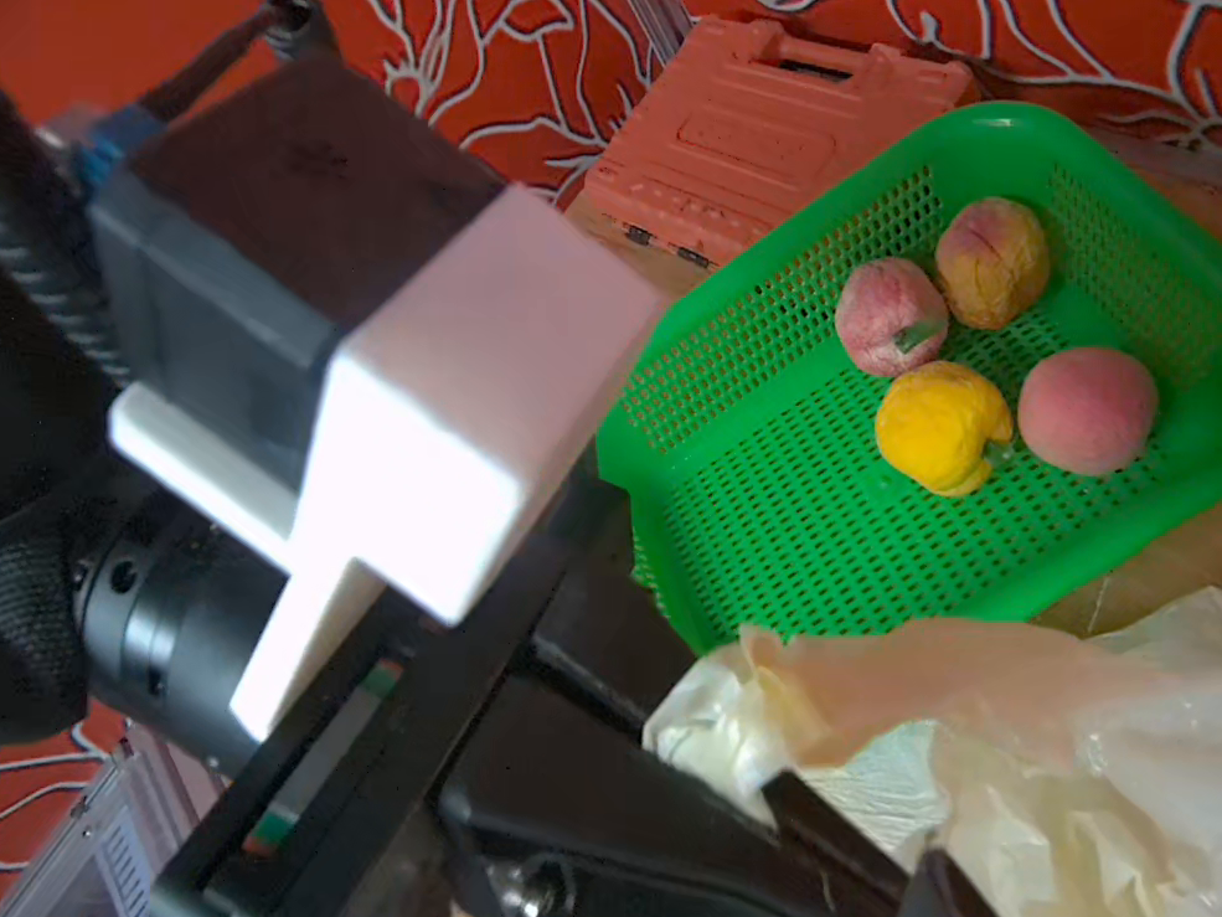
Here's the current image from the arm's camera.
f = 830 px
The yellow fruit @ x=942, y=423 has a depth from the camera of 0.451 meters.
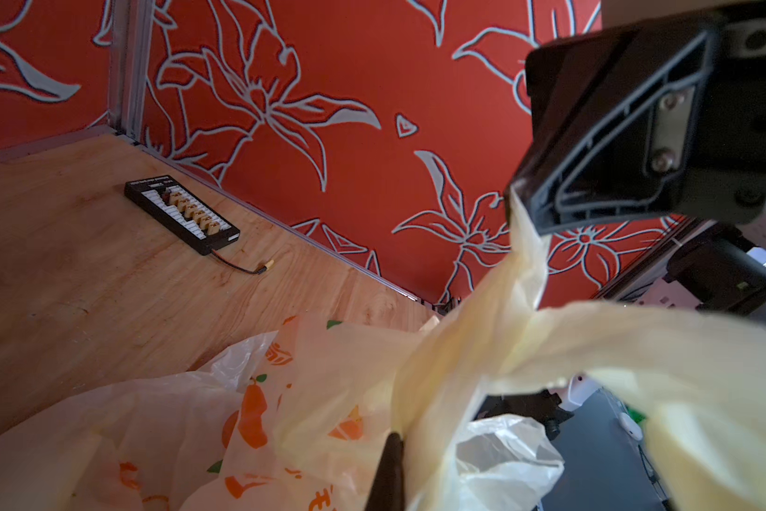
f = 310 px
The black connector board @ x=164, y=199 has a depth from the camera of 0.463 meters.
